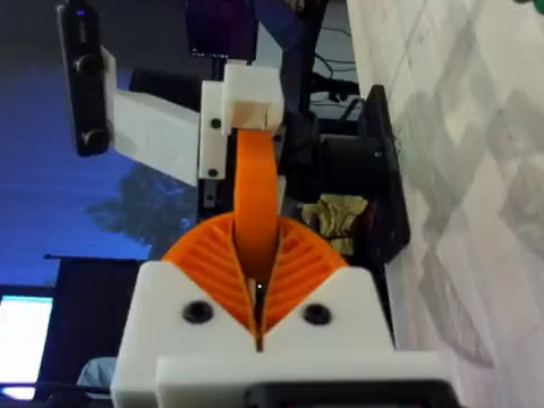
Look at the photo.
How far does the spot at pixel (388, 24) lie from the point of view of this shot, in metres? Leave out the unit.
0.48
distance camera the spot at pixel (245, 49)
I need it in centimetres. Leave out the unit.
207
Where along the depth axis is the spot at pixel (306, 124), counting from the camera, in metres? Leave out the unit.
0.36
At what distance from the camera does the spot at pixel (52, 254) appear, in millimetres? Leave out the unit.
2407
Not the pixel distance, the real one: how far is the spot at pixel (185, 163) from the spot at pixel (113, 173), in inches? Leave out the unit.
99
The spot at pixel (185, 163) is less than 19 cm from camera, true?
No
